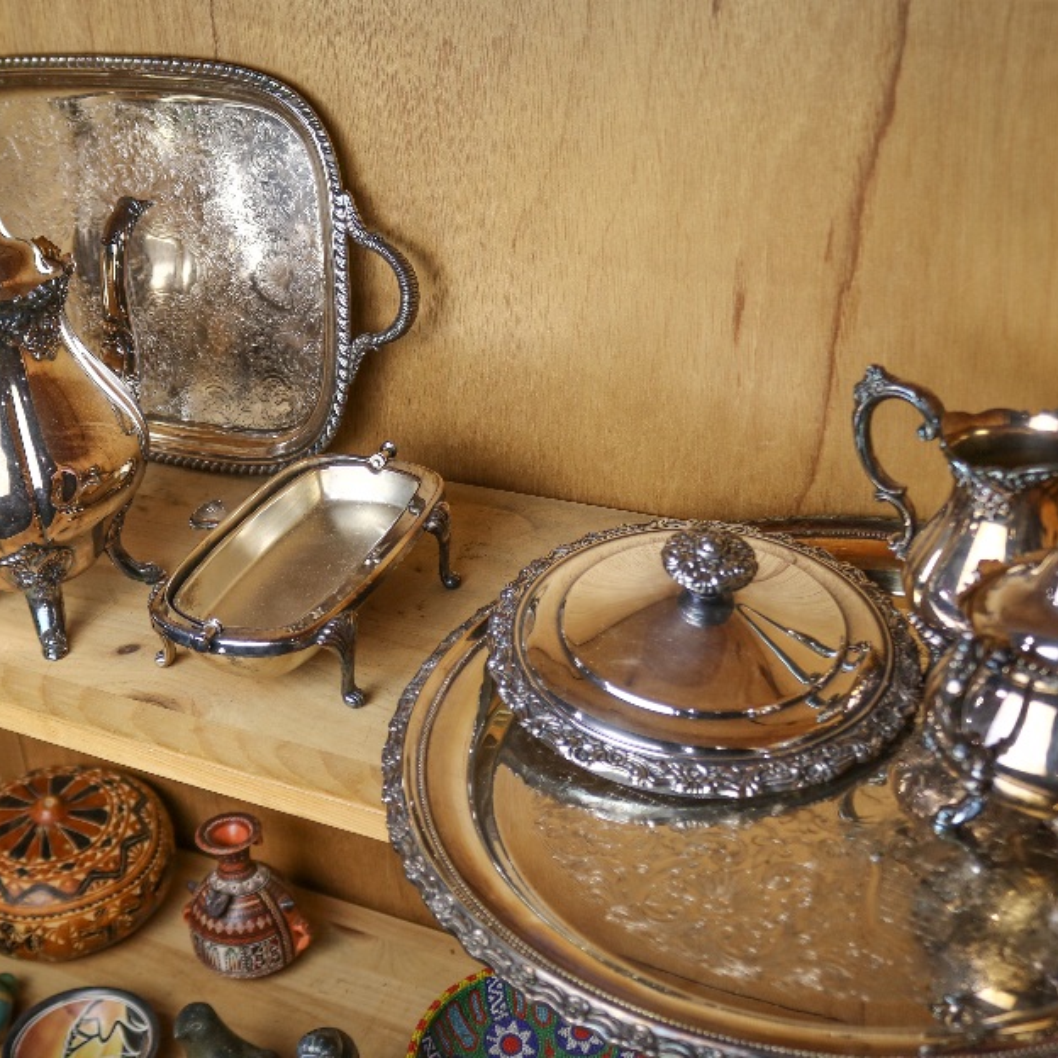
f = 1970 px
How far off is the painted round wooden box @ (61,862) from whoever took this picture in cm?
129.9 cm.
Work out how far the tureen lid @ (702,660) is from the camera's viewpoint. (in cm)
87.4 cm.
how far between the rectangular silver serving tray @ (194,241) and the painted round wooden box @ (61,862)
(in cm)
43.8 cm.
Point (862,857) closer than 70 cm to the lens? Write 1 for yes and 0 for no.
0
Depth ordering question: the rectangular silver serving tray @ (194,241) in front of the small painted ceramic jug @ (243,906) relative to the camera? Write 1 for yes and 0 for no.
1
